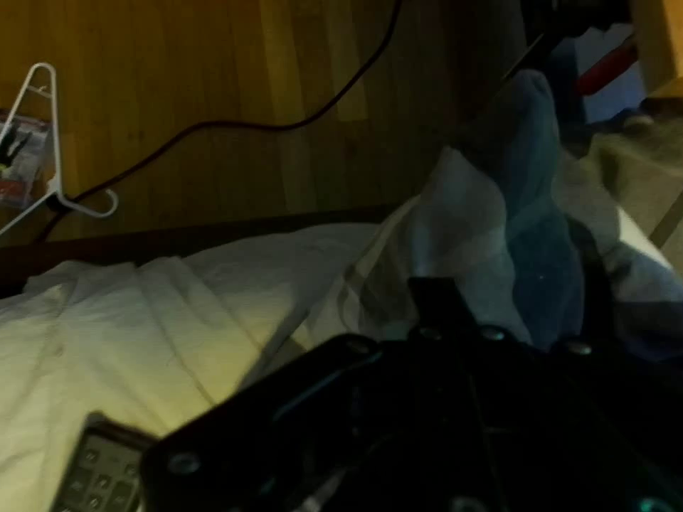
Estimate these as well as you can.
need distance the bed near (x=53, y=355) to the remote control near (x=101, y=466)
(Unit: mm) 83 millimeters
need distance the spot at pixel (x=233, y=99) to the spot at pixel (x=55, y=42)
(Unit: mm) 365 millimeters
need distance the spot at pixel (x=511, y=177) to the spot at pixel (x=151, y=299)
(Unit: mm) 274 millimeters
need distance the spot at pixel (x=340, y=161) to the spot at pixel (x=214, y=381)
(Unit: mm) 743 millimeters
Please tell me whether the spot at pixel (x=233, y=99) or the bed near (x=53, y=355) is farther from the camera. The spot at pixel (x=233, y=99)
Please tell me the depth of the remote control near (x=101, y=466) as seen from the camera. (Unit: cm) 32.4 centimeters
